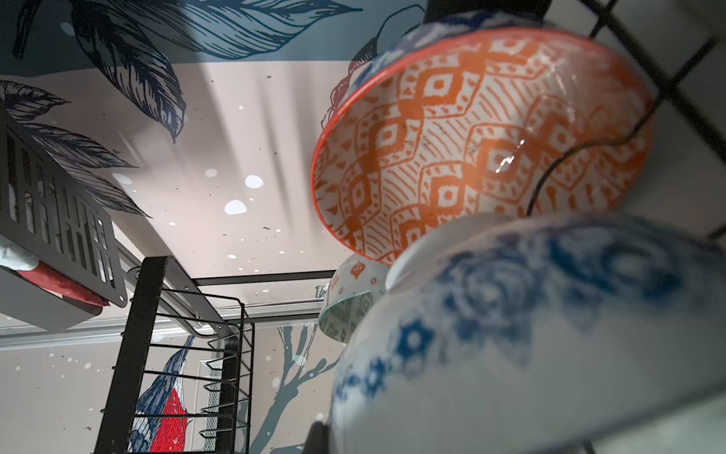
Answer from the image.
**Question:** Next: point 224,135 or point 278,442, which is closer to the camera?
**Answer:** point 224,135

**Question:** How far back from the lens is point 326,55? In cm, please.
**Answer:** 29.7 centimetres

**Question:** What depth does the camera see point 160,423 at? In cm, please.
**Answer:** 62.7 centimetres

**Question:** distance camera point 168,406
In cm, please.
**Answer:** 64.3 centimetres

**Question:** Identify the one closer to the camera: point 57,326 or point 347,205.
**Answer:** point 347,205

